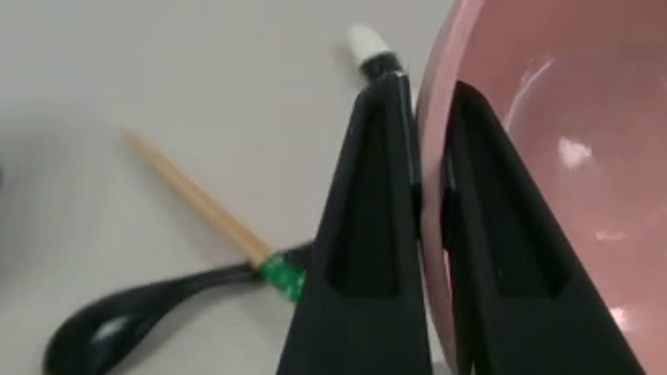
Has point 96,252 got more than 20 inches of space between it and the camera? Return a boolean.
False
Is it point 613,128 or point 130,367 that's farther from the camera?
Point 130,367 is the farther one.
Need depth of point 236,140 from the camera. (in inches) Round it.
Estimated at 18 inches.
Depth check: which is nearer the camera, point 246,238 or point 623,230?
Point 623,230 is in front.
